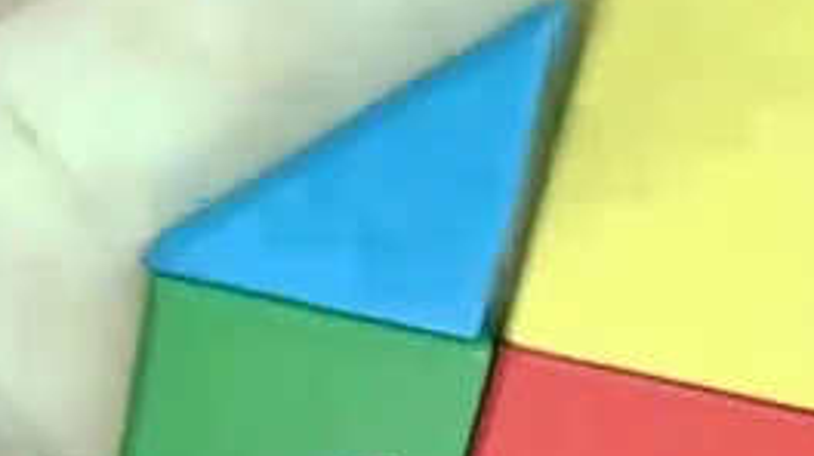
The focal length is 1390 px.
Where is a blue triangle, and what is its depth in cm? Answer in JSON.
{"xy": [383, 223], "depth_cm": 13.4}
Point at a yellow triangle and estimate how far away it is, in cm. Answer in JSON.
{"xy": [775, 223], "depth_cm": 13.5}
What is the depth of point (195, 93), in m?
0.14
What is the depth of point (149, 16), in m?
0.13
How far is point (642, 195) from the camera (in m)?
0.13
